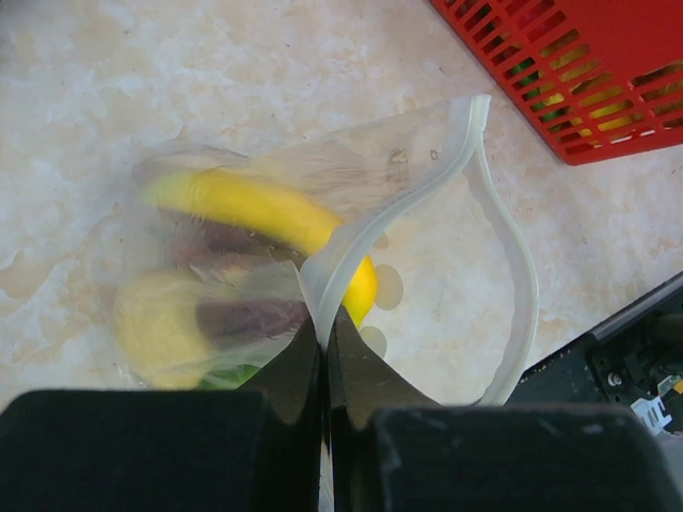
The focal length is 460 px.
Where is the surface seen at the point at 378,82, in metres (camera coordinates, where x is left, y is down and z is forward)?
(-0.034, -0.161, 0.429)

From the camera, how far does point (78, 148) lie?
0.33 meters

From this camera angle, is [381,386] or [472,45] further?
[472,45]

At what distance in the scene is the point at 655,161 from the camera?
555 mm

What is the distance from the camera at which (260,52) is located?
39.1 centimetres

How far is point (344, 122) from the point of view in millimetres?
412

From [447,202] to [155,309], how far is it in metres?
0.28

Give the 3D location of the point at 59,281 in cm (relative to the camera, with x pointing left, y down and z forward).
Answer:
(19.8, 1.8, 31.5)

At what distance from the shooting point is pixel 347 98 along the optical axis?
416 millimetres

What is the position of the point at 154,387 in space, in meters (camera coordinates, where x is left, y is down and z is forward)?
(0.132, 0.093, 0.319)

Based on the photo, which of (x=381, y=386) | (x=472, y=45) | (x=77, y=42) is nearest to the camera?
(x=381, y=386)

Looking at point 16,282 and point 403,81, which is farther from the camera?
point 403,81

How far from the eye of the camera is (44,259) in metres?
0.31

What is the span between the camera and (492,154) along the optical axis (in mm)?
467

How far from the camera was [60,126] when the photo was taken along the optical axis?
1.075 feet

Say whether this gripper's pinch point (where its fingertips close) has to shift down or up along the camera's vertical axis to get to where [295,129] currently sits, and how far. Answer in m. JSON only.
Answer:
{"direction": "up", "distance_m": 0.128}

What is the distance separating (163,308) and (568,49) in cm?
38.0

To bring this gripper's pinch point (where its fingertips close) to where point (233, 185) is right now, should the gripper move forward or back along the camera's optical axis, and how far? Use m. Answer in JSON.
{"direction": "forward", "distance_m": 0.137}

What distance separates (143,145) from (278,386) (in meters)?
0.32

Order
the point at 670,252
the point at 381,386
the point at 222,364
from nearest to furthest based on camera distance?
the point at 381,386
the point at 222,364
the point at 670,252

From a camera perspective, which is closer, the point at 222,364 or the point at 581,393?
the point at 222,364

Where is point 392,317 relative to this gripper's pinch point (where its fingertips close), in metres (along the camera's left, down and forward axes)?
(-0.048, 0.034, 0.256)

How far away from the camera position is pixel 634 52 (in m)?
0.36

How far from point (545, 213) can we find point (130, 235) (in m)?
0.40

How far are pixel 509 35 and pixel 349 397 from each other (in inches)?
17.19

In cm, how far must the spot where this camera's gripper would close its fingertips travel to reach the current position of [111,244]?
24.6

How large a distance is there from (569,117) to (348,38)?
22.0 cm
